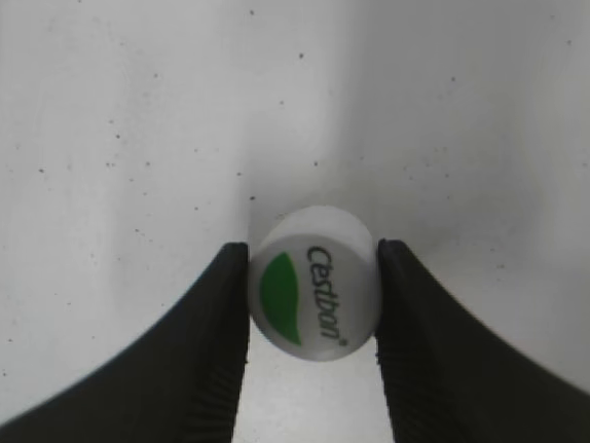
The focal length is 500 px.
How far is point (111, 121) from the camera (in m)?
0.130
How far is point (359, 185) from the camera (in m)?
0.126
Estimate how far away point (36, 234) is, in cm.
13.8
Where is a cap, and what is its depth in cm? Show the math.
Position in the image: (316, 298)
Edges: (314, 207), (314, 361)
Apparent size = 361 − 207 = 154 px
Actual size ≈ 3.4 cm
Depth = focal length × actual size / apparent size = 500 × 3.4 / 154 = 11.0 cm
